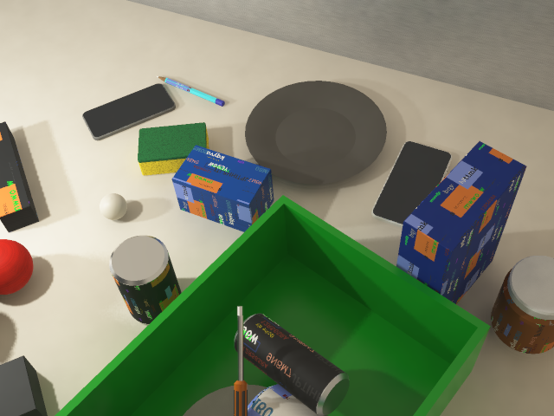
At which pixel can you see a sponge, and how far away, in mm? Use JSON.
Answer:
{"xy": [169, 146], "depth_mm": 1053}

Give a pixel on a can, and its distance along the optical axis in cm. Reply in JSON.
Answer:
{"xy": [144, 276], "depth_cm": 82.7}

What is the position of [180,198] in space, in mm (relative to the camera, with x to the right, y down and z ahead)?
(-142, -13, 1000)

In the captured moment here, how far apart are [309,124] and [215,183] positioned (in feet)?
0.759

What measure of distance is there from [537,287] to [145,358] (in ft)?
1.526

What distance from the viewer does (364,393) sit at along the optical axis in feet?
2.738

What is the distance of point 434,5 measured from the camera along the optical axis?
1053mm

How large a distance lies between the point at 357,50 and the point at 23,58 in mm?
613

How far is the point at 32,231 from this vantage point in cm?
101.6

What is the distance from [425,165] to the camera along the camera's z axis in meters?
1.041

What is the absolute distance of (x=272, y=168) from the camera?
1.041 meters

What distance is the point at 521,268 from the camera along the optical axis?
0.814m

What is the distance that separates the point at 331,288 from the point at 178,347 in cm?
22.2

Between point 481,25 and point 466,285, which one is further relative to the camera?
point 481,25

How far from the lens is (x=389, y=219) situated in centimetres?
98.3

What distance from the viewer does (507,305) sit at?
2.666ft

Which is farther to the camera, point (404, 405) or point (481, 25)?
point (481, 25)

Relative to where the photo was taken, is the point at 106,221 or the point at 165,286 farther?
the point at 106,221

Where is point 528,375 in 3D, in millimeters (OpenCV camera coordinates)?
(310, 207, 840)
